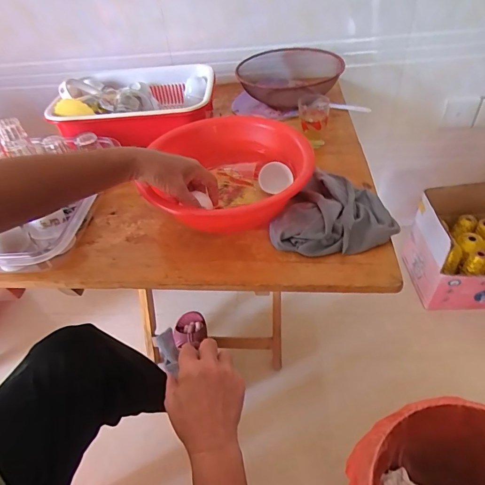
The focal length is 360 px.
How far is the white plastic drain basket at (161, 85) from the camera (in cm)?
77.3
